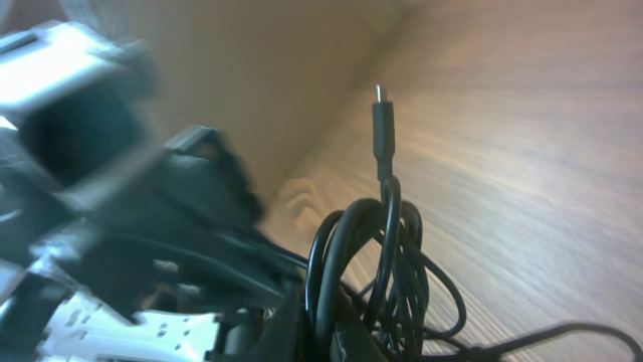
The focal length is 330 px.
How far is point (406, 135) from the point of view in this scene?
24.36 inches

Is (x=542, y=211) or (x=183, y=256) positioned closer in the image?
(x=183, y=256)

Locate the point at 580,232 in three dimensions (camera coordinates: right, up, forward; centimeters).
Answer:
(25.6, -5.1, 31.4)

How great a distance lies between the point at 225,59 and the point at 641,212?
841mm

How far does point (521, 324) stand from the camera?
314mm

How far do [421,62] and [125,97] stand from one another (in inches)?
27.25

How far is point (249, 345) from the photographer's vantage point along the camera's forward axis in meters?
0.413

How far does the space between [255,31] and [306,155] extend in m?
0.354

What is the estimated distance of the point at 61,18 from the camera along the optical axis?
74.7cm

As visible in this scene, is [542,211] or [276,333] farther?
[542,211]

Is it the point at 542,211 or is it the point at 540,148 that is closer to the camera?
the point at 542,211

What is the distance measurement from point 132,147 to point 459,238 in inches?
15.39

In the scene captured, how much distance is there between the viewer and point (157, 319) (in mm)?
408

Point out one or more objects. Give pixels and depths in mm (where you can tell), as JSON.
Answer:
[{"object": "cables", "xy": [402, 250]}, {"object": "small plug", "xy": [383, 120], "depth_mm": 139}]

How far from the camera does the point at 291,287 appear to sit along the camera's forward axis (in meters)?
0.129

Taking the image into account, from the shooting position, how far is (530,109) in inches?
16.92

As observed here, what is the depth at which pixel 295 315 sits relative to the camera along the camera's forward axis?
7.2cm

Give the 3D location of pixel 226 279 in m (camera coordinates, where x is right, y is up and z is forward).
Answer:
(-0.039, -0.042, 0.138)
